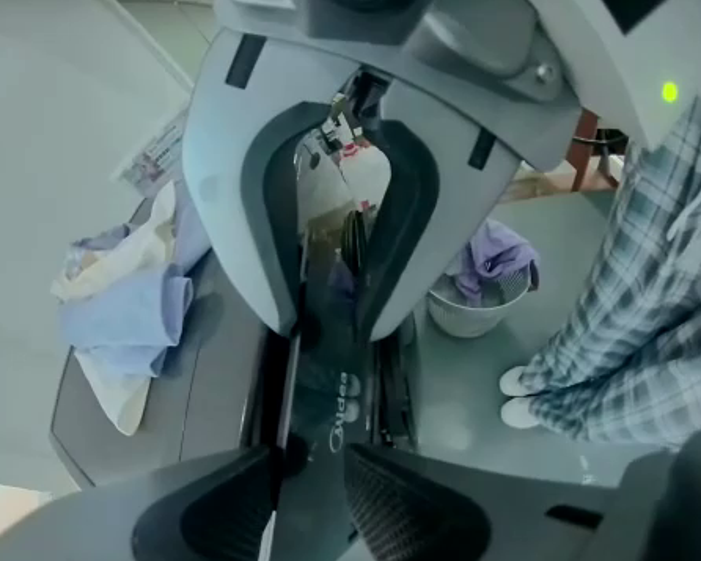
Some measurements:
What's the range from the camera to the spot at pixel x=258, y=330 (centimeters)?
Depth: 11.0cm.
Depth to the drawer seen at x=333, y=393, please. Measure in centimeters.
The depth is 10.3cm.
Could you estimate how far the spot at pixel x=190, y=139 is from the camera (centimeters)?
It's roughly 7.2cm from the lens.
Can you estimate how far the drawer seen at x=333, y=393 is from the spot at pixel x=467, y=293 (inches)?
Straight line: 35.8in.
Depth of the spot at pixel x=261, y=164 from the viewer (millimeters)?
Close to 82mm.
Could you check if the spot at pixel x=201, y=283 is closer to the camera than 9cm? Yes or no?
no
